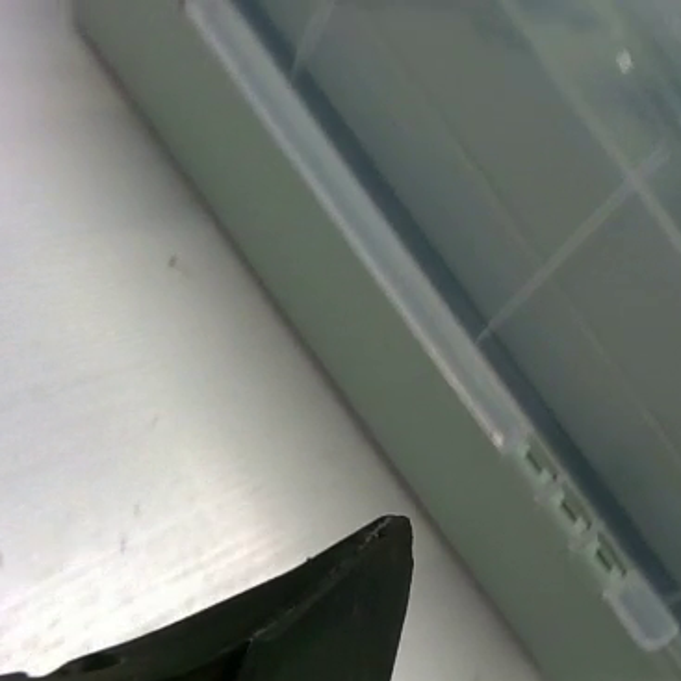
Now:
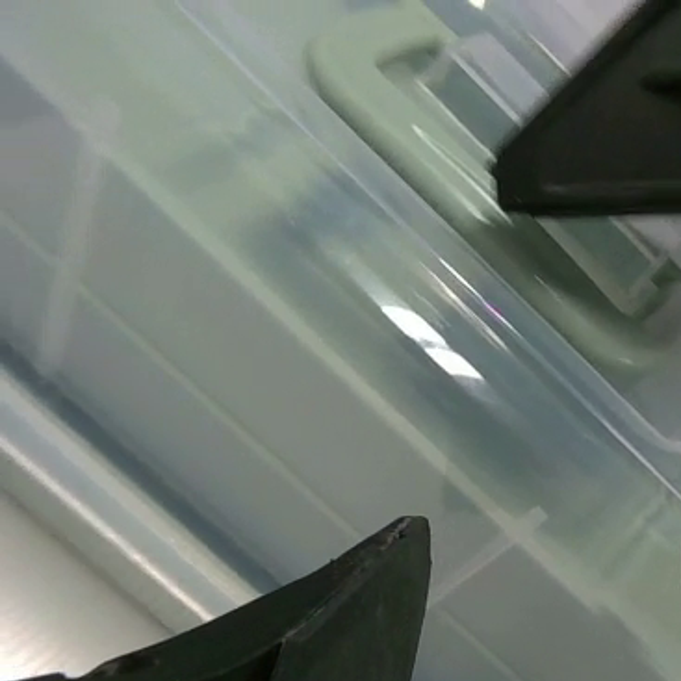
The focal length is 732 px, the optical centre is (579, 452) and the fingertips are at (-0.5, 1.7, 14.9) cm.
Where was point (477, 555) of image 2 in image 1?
[602, 208]
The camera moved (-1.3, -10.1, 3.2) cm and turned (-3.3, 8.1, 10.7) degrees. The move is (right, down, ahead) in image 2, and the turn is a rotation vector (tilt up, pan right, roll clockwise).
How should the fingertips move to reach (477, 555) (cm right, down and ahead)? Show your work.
In image 1: (602, 208)
Lens distortion: small
With the camera's turn undone = (602, 208) rotated by (3.3, -8.1, -10.7) degrees = (447, 167)
Shift in y = 167 - 555 = -388 px
Pixels from centre = 167 - 452 = -285 px
Depth = (focal length · move down - pixels from centre · move ahead) / shift = (732 · (-10.1) - (-285) · 3.2) / (-388) = (-7393.2 - (-912)) / (-388) = -6481.2 / (-388) = 16.7 cm
Right of the camera = (x - centre x) · depth / focal length = (477 - 579) · 16.7 / 732 = -2.3 cm
Down from the camera = (y - centre y) · depth / focal length = (555 - 452) · 16.7 / 732 = 2.3 cm
From the fingertips = (right, down, depth) - fingertips = (-2.3, 2.3, 16.7) - (-0.5, 1.7, 14.9) = (-1.8, 0.6, 1.8) cm
Would the fingertips close on that exact spot? maybe
